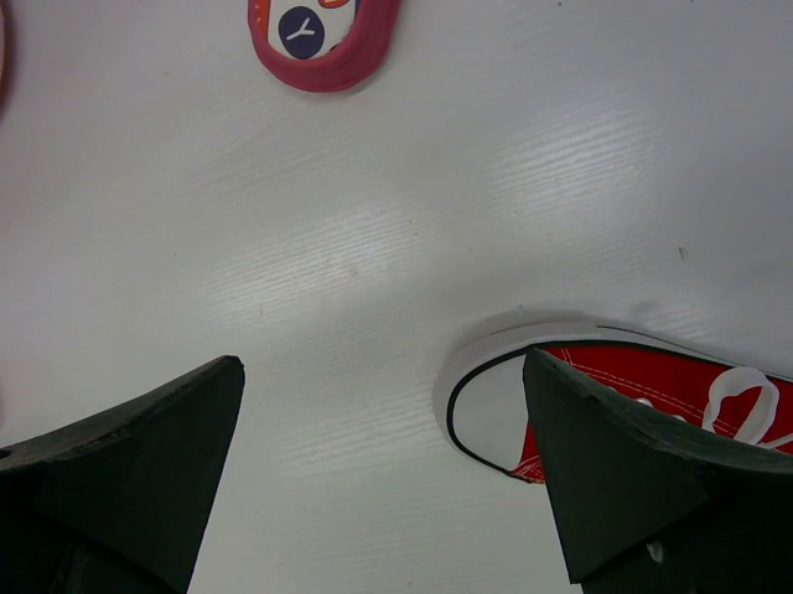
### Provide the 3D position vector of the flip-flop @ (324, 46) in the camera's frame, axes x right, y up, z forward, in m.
(-0.039, 0.132, 0.253)

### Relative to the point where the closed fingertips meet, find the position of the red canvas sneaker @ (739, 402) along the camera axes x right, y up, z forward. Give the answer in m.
(0.153, -0.025, 0.061)

